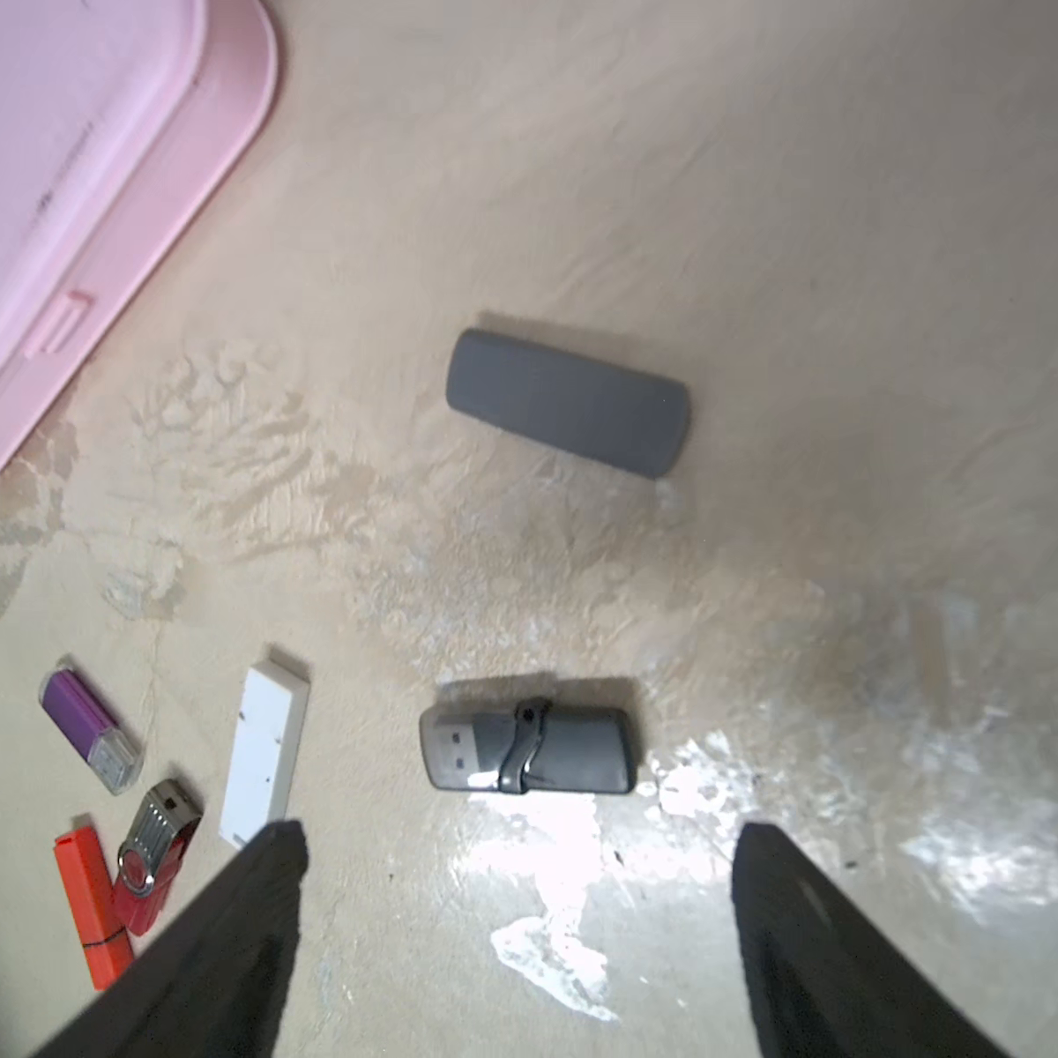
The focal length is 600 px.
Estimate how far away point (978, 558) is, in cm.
10.6
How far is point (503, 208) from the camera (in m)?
0.14
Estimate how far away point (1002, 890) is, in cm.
10.9
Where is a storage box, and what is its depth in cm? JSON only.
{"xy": [66, 126], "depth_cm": 15.2}
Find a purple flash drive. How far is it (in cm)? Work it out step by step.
Location: (72, 707)
Opposite edges: (48, 676), (132, 782)
Apparent span = sqrt((132 - 48)^2 + (782 - 676)^2) = 135 px
Actual span ≈ 5.0 cm
Depth = focal length * actual span / apparent span = 600 * 5.0 / 135 = 22.2 cm
